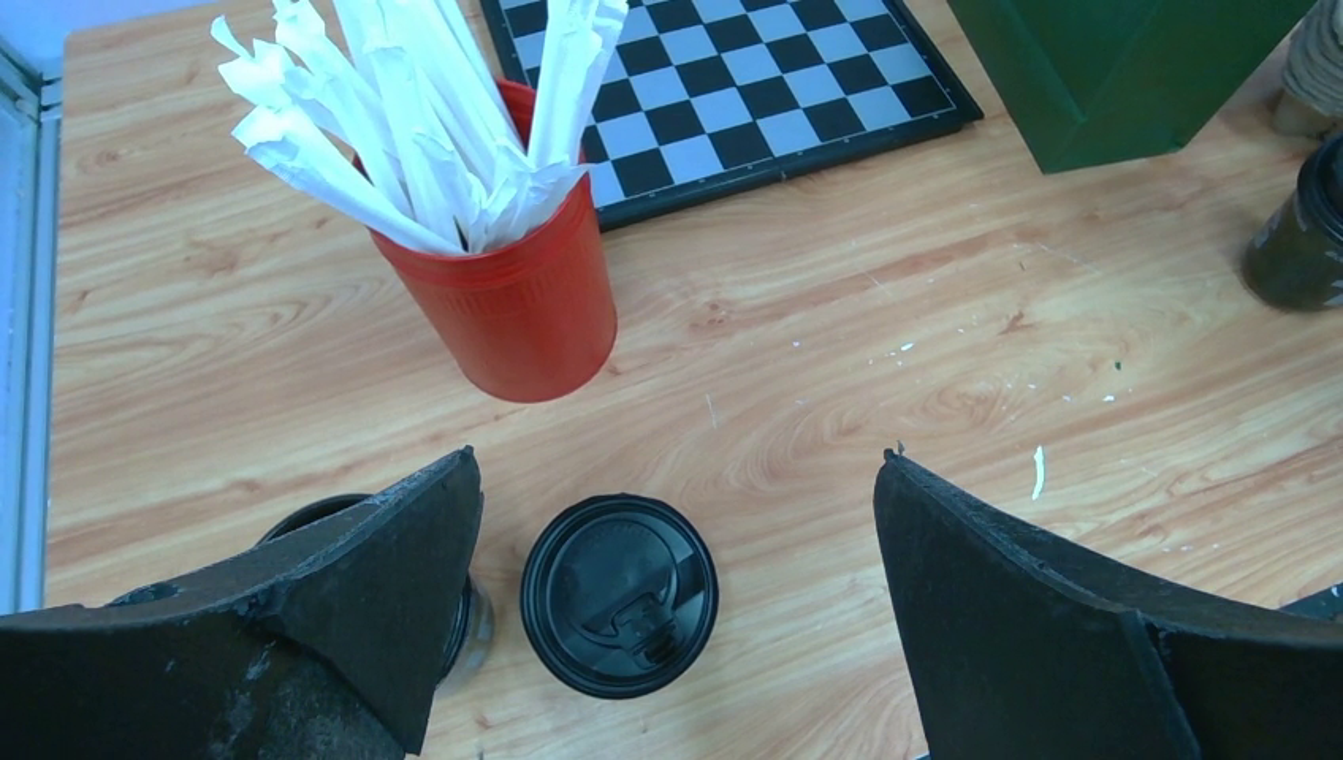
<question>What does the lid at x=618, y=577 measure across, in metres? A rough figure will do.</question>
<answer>0.09</answer>
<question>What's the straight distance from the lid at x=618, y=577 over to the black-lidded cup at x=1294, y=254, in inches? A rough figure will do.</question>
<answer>17</answer>
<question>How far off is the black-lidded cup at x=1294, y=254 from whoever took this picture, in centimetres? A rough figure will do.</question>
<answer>40</answer>
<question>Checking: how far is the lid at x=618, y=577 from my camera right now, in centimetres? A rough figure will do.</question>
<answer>33</answer>
